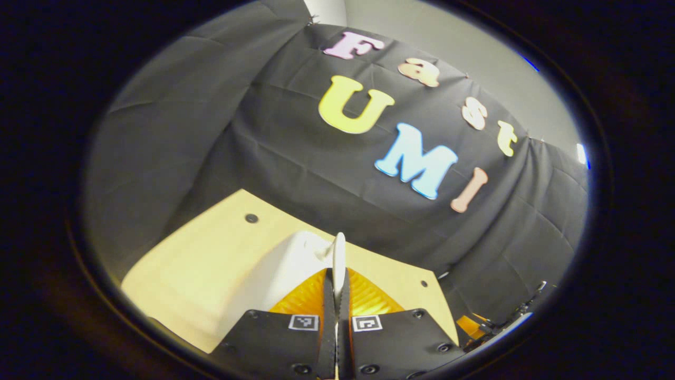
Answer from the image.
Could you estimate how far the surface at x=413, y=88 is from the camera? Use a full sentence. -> From the viewpoint of this photo, the surface at x=413, y=88 is 707 mm away.
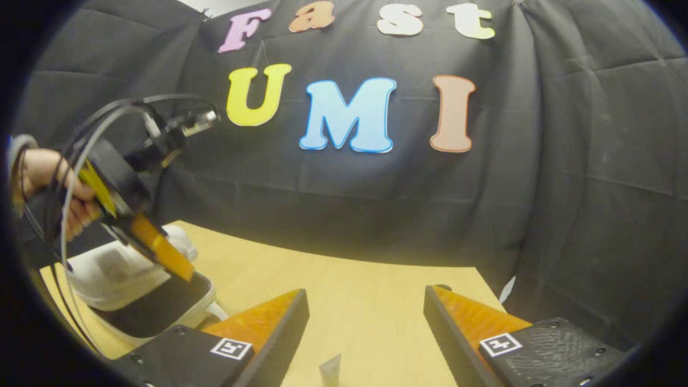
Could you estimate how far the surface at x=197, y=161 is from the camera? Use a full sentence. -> From the viewpoint of this photo, the surface at x=197, y=161 is 940 mm away.
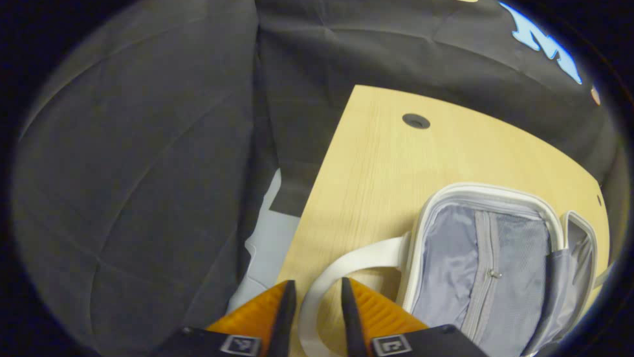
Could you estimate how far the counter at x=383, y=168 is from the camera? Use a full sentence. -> From the viewpoint of this photo, the counter at x=383, y=168 is 296 mm away.
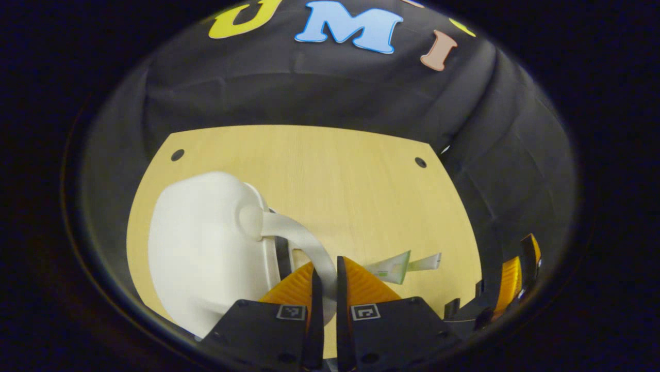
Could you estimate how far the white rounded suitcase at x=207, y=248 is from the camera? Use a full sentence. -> From the viewpoint of this photo, the white rounded suitcase at x=207, y=248 is 88 mm away.
